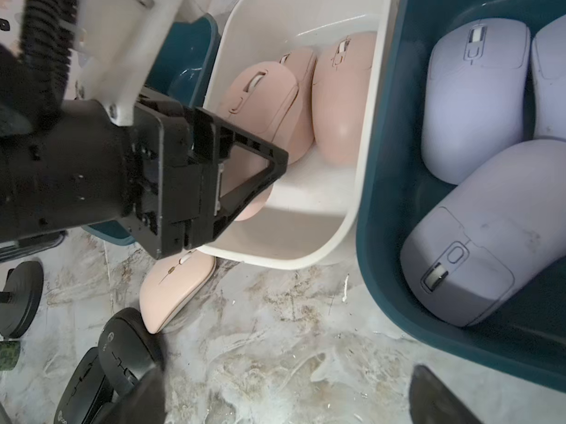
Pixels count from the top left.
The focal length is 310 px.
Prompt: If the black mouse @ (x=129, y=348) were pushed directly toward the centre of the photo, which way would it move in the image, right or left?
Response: right

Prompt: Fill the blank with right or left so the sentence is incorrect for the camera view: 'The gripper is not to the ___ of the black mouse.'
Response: right

